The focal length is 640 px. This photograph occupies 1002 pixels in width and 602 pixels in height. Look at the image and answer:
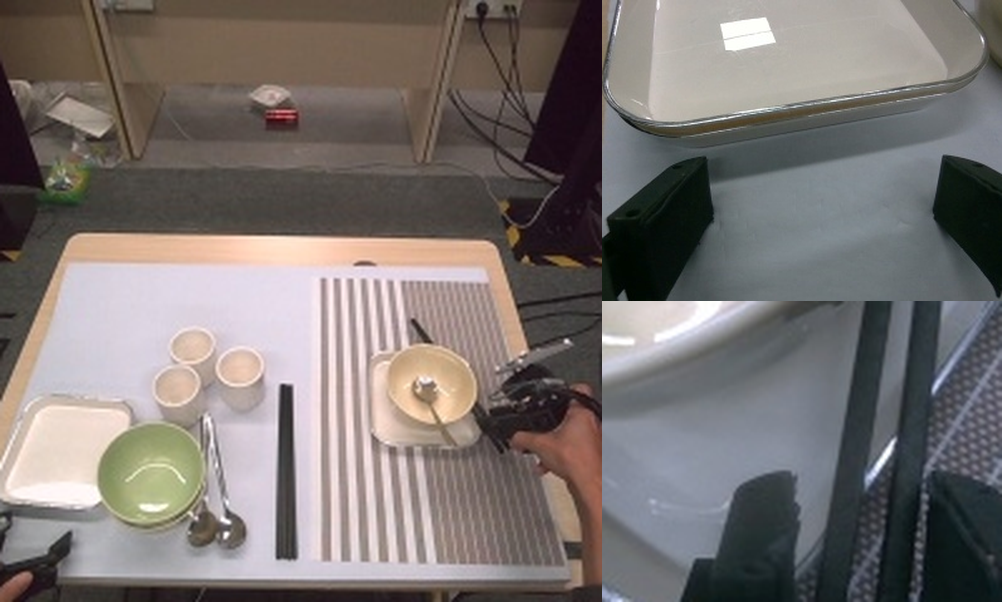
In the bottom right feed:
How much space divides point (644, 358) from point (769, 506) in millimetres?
28

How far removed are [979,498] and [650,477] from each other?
0.078 metres

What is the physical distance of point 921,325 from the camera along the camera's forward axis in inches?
4.41

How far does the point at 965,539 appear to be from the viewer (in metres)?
0.080

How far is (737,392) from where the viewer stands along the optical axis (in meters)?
0.144

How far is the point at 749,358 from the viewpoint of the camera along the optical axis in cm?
14.5

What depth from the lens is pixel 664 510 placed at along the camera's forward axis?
139 millimetres

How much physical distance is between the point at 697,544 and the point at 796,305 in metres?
0.073

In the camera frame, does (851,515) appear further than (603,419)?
No

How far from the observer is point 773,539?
81mm

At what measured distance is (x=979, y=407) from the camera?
0.144 m

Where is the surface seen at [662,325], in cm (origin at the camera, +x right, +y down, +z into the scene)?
(-3.0, -2.6, 13.5)

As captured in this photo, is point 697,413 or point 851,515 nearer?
point 851,515

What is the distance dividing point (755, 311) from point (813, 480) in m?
0.070

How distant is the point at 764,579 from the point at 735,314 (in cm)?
3.1

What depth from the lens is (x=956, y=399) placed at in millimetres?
144

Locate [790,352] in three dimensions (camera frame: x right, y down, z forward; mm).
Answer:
(-3, -22, 145)

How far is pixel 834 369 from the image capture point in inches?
5.67

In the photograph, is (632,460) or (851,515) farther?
(632,460)

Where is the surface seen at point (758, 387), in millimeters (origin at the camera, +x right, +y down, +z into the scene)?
(-10, -14, 144)

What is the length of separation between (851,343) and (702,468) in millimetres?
44
